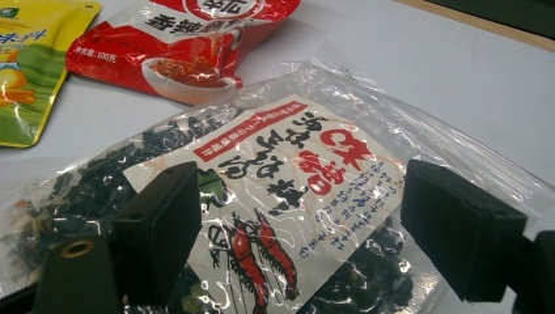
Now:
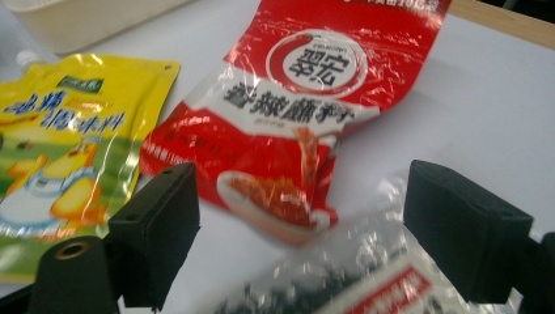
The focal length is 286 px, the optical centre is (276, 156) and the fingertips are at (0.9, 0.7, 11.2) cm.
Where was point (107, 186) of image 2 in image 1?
[34, 78]
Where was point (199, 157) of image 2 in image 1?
[125, 52]
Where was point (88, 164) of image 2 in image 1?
[10, 60]
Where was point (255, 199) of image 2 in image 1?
[175, 71]
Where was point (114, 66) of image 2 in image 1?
[30, 1]
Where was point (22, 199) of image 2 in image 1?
out of view
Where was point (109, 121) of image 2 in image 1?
[30, 35]
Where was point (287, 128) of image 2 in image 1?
[201, 35]
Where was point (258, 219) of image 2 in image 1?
[178, 91]
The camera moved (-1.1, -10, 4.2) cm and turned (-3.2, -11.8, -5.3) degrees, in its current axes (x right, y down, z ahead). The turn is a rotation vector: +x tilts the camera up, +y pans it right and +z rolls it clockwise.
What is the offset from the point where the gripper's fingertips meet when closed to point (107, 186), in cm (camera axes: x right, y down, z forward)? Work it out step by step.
Same point in image 1: (34, 78)
Lens distortion: small
With the camera's turn undone = (34, 78) rotated by (3.2, 11.8, 5.3) degrees = (126, 55)
Shift in y = 55 − 186 = -131 px
Pixels from centre = 55 − 156 = -101 px
Depth = (focal length × move down − pixels from centre × move ahead) ÷ shift = (286 × (-10) − (-101) × 4.2) ÷ (-131) = (-2860 − (-424.2)) ÷ (-131) = -2435.8 ÷ (-131) = 18.6 cm
Right of the camera = (x − centre x) × depth ÷ focal length = (107 − 276) × 18.6 ÷ 286 = -11.0 cm
Down from the camera = (y − centre y) × depth ÷ focal length = (186 − 156) × 18.6 ÷ 286 = 2.0 cm
From the fingertips = (right, down, depth) − fingertips = (-11.0, 2.0, 18.6) − (0.9, 0.7, 11.2) = (-11.9, 1.3, 7.4) cm
Between the fingers? no
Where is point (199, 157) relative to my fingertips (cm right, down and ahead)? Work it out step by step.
Same point in image 1: (125, 52)
Lens distortion: small
With the camera's turn undone = (125, 52) rotated by (3.2, 11.8, 5.3) degrees = (201, 32)
Shift in y = 32 − 157 = -125 px
Pixels from centre = 32 − 156 = -124 px
Depth = (focal length × move down − pixels from centre × move ahead) ÷ shift = (286 × (-10) − (-124) × 4.2) ÷ (-125) = (-2860 − (-520.8)) ÷ (-125) = -2339.2 ÷ (-125) = 18.7 cm
Right of the camera = (x − centre x) × depth ÷ focal length = (199 − 276) × 18.7 ÷ 286 = -5.0 cm
Down from the camera = (y − centre y) × depth ÷ focal length = (157 − 156) × 18.7 ÷ 286 = 0.1 cm
From the fingertips = (right, down, depth) − fingertips = (-5.0, 0.1, 18.7) − (0.9, 0.7, 11.2) = (-5.9, -0.6, 7.5) cm
Between the fingers? no
